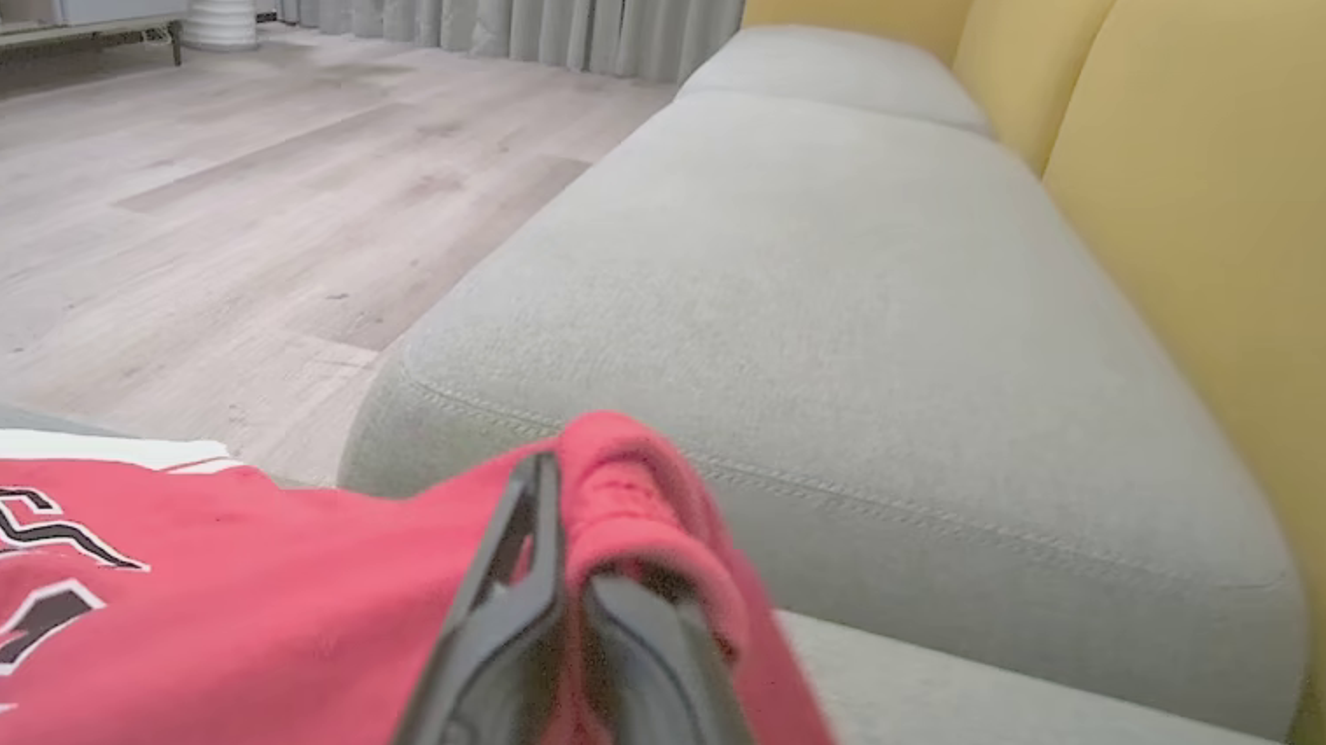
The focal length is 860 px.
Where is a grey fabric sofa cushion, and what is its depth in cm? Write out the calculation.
Position in the image: (810, 289)
Edges: (485, 262), (1245, 473)
Size in the image = √((1245 − 485)² + (473 − 262)²) = 789 px
Real size ≈ 51.1 cm
Depth = focal length × real size ÷ size in the image = 860 × 51.1 ÷ 789 = 55.7 cm
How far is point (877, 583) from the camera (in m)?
0.452
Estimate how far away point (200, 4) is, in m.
2.902
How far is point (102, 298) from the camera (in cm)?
130.1
